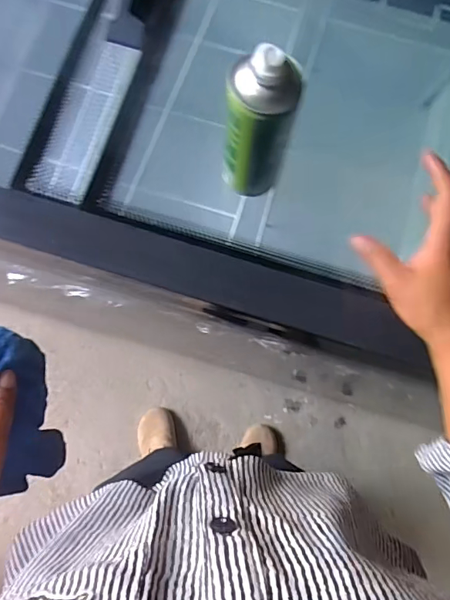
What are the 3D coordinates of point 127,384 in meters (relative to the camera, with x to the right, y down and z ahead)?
(-0.268, 0.232, 1.287)

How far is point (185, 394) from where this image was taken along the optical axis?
1276mm

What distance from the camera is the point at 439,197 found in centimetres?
39.4

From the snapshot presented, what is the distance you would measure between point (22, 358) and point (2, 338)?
25 mm

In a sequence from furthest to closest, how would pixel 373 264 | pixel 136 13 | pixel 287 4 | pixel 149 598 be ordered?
pixel 287 4 > pixel 136 13 > pixel 373 264 > pixel 149 598

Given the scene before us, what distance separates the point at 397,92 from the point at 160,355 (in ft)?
2.79

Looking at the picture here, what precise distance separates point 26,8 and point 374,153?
2.622ft

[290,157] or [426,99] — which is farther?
[290,157]

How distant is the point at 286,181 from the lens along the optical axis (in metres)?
0.97

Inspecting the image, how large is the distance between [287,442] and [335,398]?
0.18 meters

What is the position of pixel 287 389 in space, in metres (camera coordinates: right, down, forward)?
(0.173, 0.250, 1.306)

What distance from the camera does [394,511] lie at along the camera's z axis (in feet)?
4.12

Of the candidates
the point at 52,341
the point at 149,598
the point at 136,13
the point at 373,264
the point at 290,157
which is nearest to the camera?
the point at 149,598

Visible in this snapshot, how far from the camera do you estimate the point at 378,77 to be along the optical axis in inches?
34.28

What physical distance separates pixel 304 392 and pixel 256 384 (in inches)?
5.47

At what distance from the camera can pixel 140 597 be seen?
0.20 m

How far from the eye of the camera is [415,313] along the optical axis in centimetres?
39.5

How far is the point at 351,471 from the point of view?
49.98 inches

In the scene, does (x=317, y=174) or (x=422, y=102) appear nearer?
(x=422, y=102)

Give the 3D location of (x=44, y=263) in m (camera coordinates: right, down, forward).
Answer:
(-0.224, -0.045, 0.579)

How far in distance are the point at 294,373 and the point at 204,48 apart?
2.823 feet

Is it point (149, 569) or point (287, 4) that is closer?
point (149, 569)

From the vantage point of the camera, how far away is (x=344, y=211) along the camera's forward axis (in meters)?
0.98
